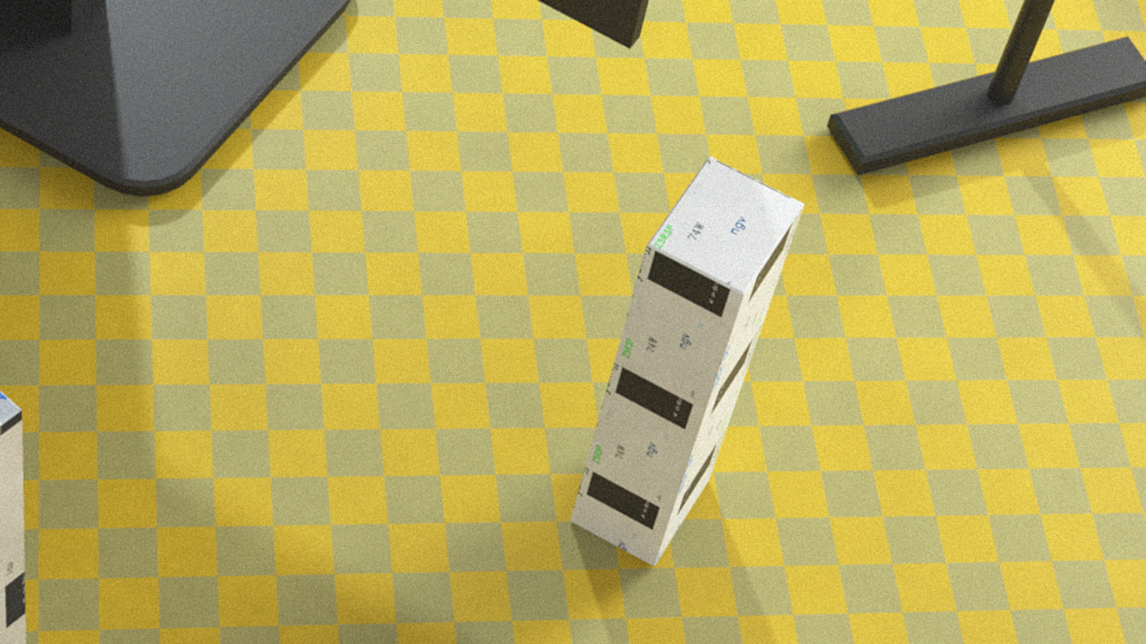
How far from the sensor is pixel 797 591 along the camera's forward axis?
1081mm

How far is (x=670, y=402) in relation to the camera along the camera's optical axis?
1.00 metres

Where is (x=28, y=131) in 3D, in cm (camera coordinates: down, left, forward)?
(-8.0, 22.8, 114.9)

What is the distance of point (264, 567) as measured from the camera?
3.449 feet

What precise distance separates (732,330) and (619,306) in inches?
7.95

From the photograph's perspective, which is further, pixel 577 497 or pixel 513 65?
pixel 513 65

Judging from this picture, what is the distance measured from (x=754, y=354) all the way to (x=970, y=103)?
175mm

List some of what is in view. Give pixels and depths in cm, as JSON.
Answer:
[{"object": "box", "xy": [683, 357], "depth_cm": 97.6}]

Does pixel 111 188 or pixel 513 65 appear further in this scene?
pixel 513 65

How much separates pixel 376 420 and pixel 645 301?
176mm

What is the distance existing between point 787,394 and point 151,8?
32.5 cm

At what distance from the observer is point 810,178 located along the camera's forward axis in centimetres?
121.0

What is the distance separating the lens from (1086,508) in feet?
3.69

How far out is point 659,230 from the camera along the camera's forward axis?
3.107 ft

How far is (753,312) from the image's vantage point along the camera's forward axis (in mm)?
981

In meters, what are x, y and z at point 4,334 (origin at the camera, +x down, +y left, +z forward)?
(0.005, 0.227, 1.097)

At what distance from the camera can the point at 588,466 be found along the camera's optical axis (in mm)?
1051

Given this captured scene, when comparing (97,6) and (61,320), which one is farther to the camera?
(97,6)
